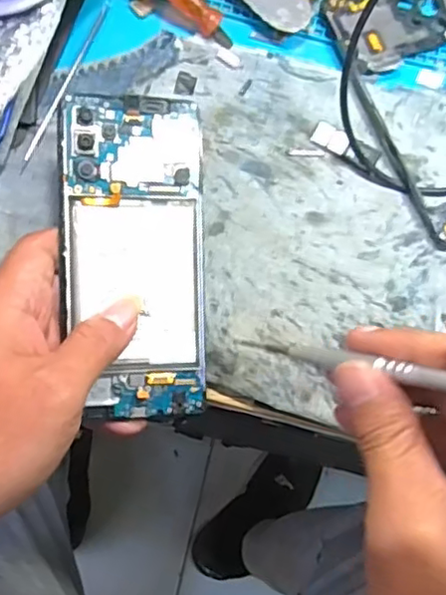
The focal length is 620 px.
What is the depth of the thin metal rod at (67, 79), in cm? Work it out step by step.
Edges: (108, 4), (21, 166)
Actual size across the view ~ 10.1 cm
Size in pixels = sqrt((108 - 21)**2 + (166 - 4)**2) = 184 px
Distance from the camera = focal length * actual size / size in pixels = 620 * 10.1 / 184 = 34.0 cm
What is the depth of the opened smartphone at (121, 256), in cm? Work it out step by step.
Edges: (129, 95), (133, 420)
Actual size across the view ~ 15.6 cm
Size in pixels = sqrt((133 - 129)**2 + (420 - 95)**2) = 325 px
Distance from the camera = focal length * actual size / size in pixels = 620 * 15.6 / 325 = 29.8 cm
